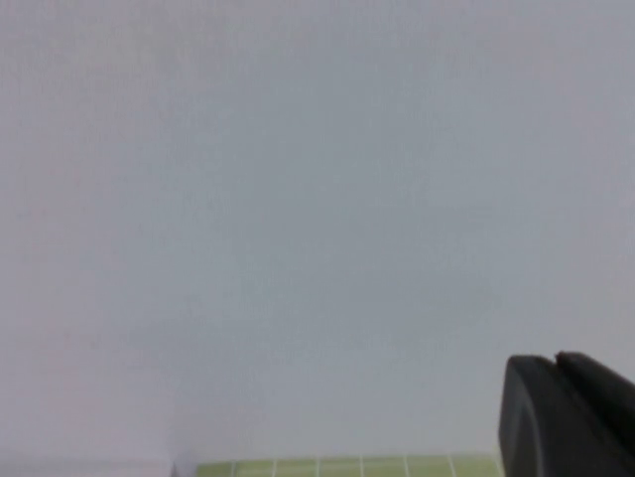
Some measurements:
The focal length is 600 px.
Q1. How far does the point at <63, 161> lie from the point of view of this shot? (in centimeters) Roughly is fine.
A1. 53 cm

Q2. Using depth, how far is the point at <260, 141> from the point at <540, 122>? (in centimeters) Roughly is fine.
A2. 24 cm

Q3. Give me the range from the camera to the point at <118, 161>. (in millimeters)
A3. 534 mm

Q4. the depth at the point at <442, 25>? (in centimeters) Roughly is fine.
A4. 48 cm

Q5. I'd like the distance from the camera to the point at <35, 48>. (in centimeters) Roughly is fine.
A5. 48 cm

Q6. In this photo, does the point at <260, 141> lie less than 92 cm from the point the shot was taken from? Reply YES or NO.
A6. YES

